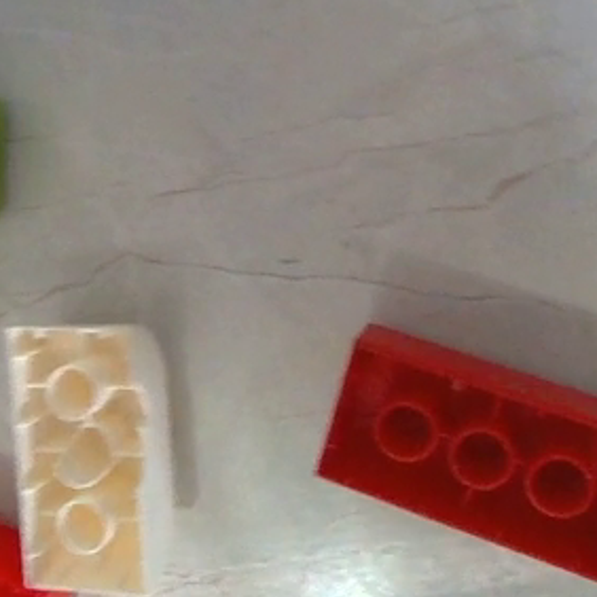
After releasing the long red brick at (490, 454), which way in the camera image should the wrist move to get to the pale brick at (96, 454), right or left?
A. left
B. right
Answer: A
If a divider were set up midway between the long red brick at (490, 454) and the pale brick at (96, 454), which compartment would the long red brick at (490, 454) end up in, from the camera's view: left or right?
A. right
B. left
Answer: A
